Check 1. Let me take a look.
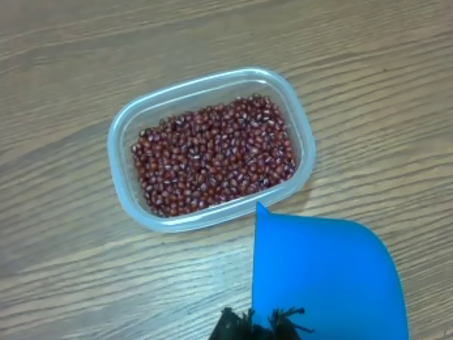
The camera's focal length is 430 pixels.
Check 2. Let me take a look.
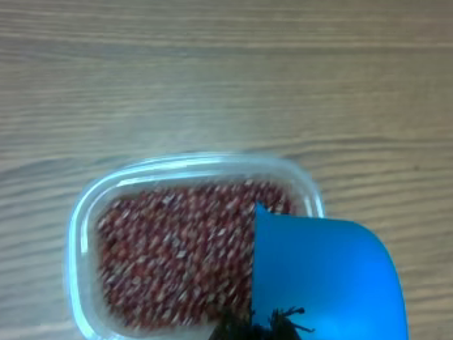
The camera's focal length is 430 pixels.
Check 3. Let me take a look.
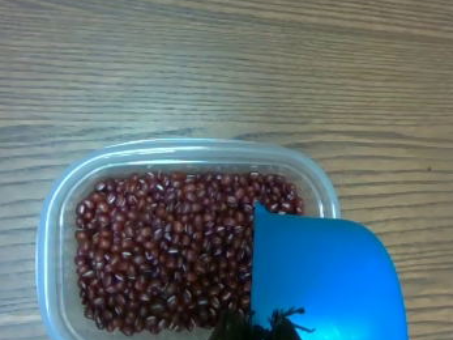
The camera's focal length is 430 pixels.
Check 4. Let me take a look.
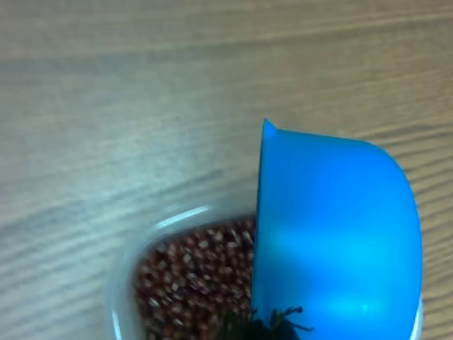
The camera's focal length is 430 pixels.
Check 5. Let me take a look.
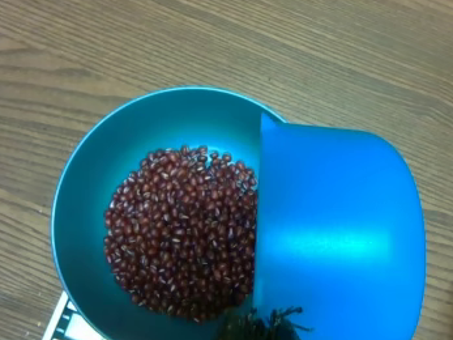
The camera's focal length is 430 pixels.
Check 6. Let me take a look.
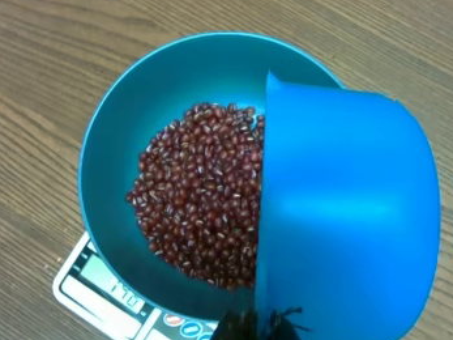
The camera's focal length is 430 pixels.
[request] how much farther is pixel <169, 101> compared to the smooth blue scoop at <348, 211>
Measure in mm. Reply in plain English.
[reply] Pixel <169, 101> is farther by 192 mm.
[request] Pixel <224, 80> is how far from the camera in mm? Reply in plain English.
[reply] Estimated at 294 mm.
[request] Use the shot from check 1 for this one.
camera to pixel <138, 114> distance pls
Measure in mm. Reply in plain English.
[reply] Roughly 360 mm.
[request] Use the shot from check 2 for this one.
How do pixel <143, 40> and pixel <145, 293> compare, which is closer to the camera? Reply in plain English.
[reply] Pixel <145, 293> is closest.
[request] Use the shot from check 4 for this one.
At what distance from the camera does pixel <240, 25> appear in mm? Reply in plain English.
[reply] Somewhere near 313 mm.
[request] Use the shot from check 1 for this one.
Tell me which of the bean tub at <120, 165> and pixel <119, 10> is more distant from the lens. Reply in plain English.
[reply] Pixel <119, 10>, by depth.
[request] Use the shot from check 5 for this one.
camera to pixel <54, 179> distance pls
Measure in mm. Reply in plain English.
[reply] I'd estimate 360 mm.
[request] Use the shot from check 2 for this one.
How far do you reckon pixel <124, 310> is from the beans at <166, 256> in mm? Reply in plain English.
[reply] About 42 mm apart.
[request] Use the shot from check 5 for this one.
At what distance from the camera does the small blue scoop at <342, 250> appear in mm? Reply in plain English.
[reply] 104 mm.
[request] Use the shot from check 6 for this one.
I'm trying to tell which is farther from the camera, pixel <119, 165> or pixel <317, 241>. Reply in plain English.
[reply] The farther one is pixel <119, 165>.
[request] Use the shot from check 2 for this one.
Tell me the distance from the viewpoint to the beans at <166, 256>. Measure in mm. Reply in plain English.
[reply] 281 mm from the camera.
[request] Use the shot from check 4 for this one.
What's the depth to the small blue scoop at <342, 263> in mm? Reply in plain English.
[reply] That's 103 mm.
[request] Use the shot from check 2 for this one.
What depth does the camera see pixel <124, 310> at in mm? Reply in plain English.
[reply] About 274 mm.
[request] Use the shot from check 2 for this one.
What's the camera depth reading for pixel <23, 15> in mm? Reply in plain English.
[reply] 355 mm.
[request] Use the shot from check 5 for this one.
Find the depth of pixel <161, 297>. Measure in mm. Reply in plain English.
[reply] I'd estimate 295 mm.
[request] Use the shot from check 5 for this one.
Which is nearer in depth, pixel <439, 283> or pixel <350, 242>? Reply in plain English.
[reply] Pixel <350, 242> is closest.
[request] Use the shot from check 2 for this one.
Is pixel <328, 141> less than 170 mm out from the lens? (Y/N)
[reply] N
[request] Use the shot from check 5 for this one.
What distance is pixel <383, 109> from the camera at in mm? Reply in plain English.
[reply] 384 mm or so.
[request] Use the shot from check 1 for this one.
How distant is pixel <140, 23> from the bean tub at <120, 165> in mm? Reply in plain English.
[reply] Estimated: 196 mm.
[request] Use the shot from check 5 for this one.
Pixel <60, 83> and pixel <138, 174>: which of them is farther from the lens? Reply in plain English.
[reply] I think pixel <60, 83>.
